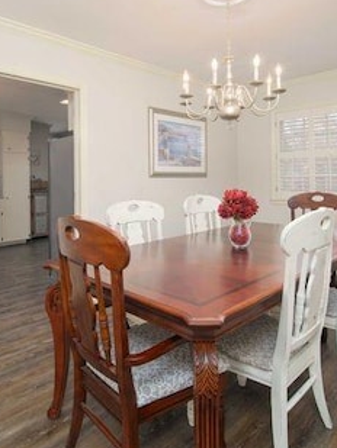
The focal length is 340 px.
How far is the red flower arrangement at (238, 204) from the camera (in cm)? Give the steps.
Opposite edges: (218, 206), (259, 206)
Actual span: about 24.7 cm
Apparent span = 259 - 218 = 41 px
Depth = focal length * actual span / apparent span = 340 * 24.7 / 41 = 204.8 cm
